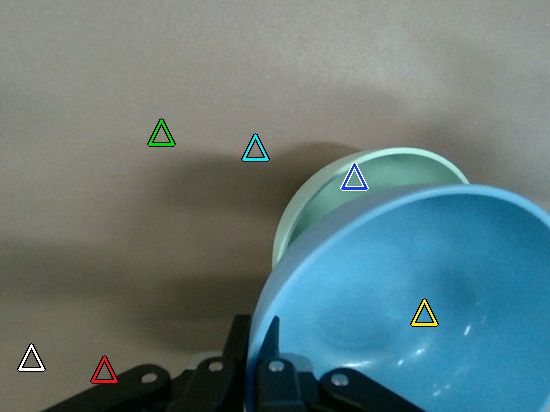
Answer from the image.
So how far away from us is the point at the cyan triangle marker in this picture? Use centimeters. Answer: ~22.7cm
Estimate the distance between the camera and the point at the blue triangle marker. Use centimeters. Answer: ~20.9cm
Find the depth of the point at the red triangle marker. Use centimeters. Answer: ~24.0cm
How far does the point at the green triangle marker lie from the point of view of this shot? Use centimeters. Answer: ~20.9cm
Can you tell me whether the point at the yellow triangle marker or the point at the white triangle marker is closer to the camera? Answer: the point at the yellow triangle marker
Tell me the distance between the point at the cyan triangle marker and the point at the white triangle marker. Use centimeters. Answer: ~18.1cm
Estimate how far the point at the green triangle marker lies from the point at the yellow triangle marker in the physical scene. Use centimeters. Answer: ~16.7cm
